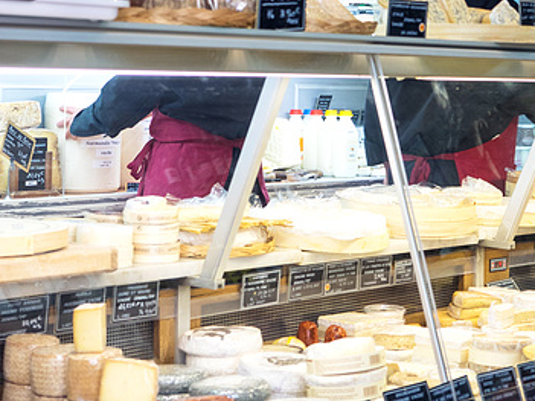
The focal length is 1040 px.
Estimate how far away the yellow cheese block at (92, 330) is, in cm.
177.2
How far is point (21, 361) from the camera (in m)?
1.690
